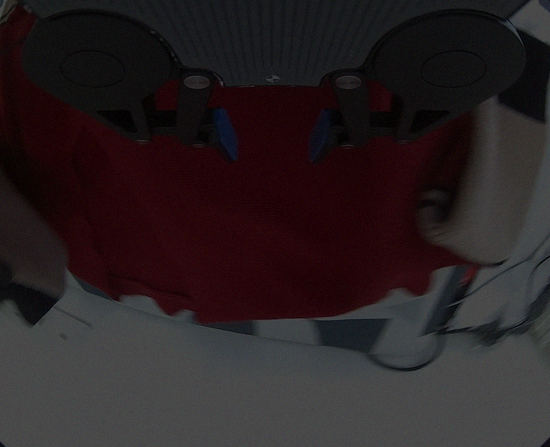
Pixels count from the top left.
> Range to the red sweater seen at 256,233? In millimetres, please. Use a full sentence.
The camera sees the red sweater seen at 256,233 at a depth of 214 millimetres.
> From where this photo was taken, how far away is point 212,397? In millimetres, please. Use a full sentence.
Looking through the camera, point 212,397 is about 270 millimetres away.
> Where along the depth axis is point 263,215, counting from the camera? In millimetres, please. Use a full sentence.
Along the camera's viewing axis, point 263,215 is 204 millimetres out.
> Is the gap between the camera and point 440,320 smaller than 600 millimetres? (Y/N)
Y
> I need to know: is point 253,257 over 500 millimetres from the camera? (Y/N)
N
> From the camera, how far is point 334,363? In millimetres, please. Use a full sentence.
Measured from the camera, point 334,363 is 309 millimetres away.
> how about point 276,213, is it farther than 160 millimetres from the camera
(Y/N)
Y
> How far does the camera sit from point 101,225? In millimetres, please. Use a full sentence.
The z-distance from the camera to point 101,225 is 263 millimetres.
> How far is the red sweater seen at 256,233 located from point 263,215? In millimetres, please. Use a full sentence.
From the red sweater seen at 256,233 to point 263,215 it is 18 millimetres.
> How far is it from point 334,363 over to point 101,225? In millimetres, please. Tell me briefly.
Straight-line distance, point 334,363 to point 101,225: 351 millimetres.
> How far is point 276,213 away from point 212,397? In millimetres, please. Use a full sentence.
Point 276,213 and point 212,397 sit about 256 millimetres from each other.
